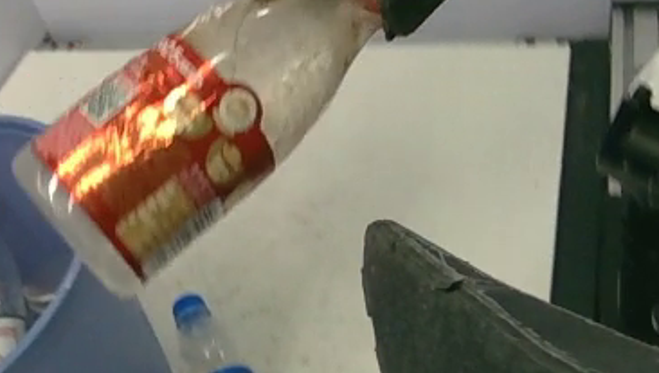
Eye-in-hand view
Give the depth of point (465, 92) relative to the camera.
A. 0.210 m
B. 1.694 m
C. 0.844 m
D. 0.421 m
C
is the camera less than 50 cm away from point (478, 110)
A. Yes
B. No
B
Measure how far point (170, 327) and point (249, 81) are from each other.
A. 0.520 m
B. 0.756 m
A
